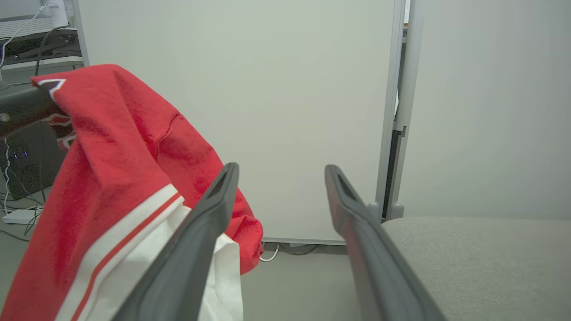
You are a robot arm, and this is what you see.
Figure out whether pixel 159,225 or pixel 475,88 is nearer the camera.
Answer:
pixel 159,225
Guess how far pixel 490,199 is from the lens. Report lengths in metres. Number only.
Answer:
0.687
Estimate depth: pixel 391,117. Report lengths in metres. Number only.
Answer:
0.650
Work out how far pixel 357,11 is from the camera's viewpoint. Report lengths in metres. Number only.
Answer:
0.570
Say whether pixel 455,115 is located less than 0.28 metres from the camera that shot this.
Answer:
Nope
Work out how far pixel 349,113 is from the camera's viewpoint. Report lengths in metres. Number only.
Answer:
0.657
